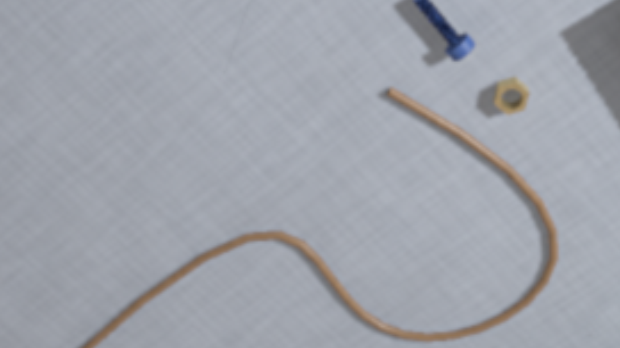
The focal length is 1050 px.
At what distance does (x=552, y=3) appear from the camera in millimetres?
402

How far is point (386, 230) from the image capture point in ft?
1.503

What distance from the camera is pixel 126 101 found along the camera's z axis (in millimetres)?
443

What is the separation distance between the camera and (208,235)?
0.469 m

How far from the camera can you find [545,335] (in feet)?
1.558

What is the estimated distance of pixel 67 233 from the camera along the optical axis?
1.562 ft

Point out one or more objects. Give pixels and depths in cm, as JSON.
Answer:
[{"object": "bolt", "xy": [445, 30], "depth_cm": 40.4}, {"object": "nut", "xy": [511, 105], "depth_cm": 42.0}]

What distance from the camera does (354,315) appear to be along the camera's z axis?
18.91 inches

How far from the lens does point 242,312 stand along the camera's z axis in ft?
1.595
